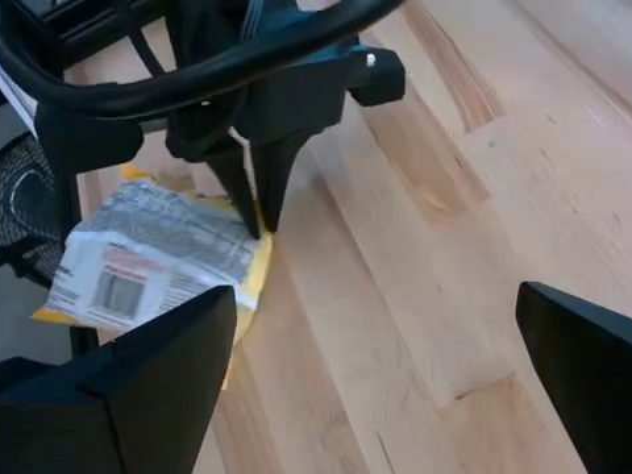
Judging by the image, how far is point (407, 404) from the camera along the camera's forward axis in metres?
0.226

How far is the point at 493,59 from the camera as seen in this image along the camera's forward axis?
0.293m

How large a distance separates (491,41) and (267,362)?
0.269m

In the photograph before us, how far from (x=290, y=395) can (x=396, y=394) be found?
0.061 m

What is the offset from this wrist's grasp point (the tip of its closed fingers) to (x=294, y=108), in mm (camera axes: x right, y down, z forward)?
(-28, -71, 71)

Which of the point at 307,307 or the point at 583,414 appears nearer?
the point at 583,414

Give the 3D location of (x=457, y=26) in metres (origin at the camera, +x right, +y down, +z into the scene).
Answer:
(0.106, -0.158, 0.315)

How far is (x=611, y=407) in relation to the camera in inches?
3.03

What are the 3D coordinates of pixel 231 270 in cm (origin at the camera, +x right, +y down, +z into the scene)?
(-4.8, 1.9, 25.1)

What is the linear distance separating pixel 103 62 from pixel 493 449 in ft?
1.511

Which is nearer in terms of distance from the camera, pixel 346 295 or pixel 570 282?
pixel 570 282

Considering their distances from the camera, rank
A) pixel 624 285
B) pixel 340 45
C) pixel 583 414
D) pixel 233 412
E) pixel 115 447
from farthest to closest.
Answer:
pixel 233 412 → pixel 624 285 → pixel 340 45 → pixel 583 414 → pixel 115 447

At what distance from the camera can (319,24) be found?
0.136 metres

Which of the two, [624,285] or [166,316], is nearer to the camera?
[166,316]

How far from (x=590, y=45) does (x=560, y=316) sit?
0.269 metres

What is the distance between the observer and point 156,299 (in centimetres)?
25.0

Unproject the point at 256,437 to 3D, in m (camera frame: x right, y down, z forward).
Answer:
(-0.033, 0.113, 0.245)

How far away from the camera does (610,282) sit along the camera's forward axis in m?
0.216

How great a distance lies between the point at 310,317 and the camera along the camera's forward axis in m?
0.262

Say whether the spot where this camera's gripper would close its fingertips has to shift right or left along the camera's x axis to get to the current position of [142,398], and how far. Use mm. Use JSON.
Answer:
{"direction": "left", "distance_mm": 46}

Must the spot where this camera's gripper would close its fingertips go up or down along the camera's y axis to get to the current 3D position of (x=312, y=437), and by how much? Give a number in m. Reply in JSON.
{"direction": "down", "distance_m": 0.091}

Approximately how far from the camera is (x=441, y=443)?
8.43 inches

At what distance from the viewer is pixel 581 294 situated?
8.62 inches

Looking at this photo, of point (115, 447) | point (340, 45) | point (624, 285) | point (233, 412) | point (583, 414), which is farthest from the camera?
point (233, 412)

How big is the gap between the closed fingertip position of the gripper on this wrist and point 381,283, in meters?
0.150

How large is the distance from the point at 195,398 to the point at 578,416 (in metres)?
0.079
